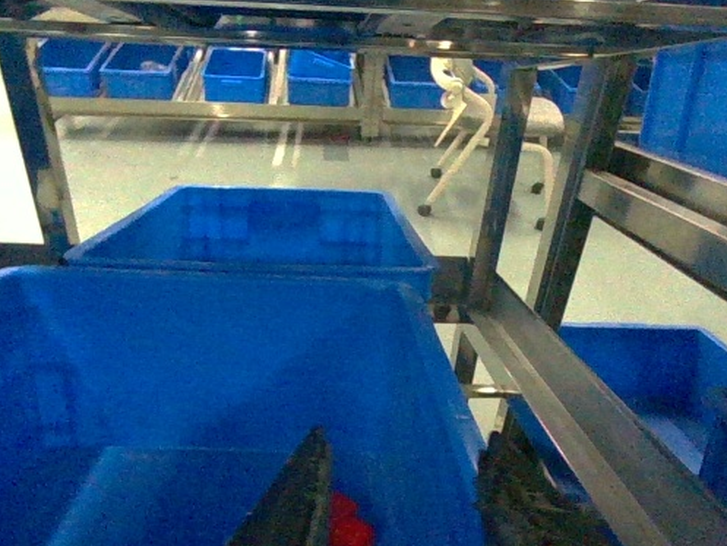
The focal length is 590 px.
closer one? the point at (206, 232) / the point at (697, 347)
Measured from the camera, the closer of the point at (206, 232) and the point at (697, 347) is the point at (206, 232).
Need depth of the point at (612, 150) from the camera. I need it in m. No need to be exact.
The point at (612, 150) lies at roughly 0.82 metres from the camera.
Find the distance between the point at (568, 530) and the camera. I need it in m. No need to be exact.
The distance from the camera to the point at (568, 530) is 0.07 metres.
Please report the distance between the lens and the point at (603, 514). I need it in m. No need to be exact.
The range from the camera to the point at (603, 514) is 0.49 metres.
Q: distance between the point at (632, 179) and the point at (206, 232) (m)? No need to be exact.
From the point at (632, 179) to the point at (206, 232) it is 0.61 metres.
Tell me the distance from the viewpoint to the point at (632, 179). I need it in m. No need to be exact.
Seen from the camera, the point at (632, 179) lies at a depth of 0.79 metres.
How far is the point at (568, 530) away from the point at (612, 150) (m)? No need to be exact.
The distance of the point at (568, 530) from the point at (612, 150) is about 0.84 metres.
